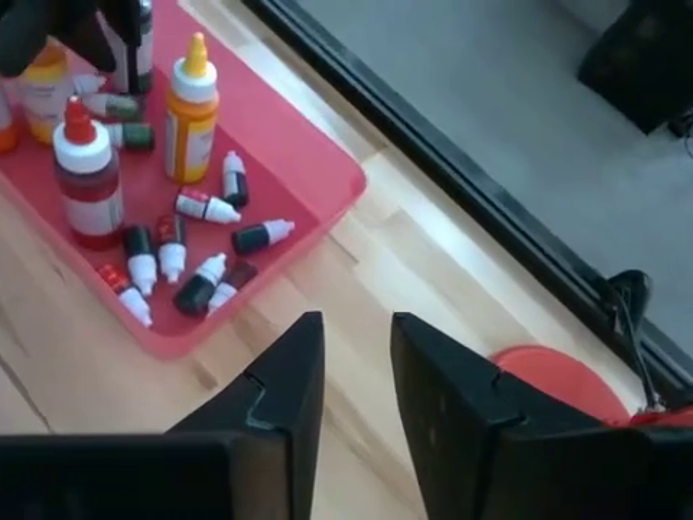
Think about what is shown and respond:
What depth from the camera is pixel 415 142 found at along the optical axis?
1.458ft

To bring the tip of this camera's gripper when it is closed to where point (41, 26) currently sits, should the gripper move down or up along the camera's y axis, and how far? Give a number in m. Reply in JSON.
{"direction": "up", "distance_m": 0.130}

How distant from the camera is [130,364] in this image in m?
0.284

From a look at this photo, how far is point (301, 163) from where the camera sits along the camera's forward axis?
0.384 metres

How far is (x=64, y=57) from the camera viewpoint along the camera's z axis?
28.9 centimetres

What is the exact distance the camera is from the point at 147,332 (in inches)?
10.21

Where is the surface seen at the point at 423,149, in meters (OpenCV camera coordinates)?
(0.072, -0.103, 0.444)

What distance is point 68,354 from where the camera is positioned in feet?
0.901

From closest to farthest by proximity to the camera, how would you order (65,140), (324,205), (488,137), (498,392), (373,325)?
(498,392) < (65,140) < (373,325) < (324,205) < (488,137)

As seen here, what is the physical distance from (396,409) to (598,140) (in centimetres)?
219.4

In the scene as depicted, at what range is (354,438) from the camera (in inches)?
12.14

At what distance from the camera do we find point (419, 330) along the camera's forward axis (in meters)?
0.095

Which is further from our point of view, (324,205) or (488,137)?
(488,137)

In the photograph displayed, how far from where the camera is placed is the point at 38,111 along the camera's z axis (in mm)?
303

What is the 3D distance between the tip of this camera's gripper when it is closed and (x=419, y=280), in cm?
28.4

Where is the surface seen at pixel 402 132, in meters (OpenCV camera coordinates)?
(0.052, -0.121, 0.447)

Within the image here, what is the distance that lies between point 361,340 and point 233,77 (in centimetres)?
22.8

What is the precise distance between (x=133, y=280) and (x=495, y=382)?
0.922 ft

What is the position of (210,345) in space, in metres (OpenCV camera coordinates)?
(-0.090, 0.057, 0.306)

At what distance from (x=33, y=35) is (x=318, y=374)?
23.2 centimetres

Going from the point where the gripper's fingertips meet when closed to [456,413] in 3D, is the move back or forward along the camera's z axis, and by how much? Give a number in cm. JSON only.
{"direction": "back", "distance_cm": 4.0}

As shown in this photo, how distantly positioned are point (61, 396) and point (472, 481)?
273 millimetres

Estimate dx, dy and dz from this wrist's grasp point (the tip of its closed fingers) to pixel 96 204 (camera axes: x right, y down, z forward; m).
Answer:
(-0.151, -0.051, 0.157)

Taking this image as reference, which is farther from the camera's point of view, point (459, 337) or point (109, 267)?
point (459, 337)

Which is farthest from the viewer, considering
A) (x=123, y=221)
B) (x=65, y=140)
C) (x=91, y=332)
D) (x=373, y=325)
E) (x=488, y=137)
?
(x=488, y=137)

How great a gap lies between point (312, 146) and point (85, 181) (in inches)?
6.55

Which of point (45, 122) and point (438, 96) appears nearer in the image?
point (45, 122)
